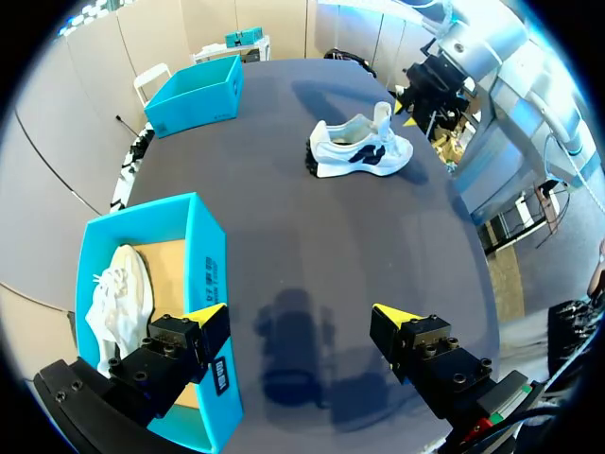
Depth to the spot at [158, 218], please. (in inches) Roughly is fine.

11 in

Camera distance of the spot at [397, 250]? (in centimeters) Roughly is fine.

38 cm

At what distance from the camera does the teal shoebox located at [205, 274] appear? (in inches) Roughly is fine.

10 in

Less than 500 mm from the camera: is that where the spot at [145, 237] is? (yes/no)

Yes

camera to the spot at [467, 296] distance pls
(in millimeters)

333 mm

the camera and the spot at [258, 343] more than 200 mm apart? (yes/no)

Yes

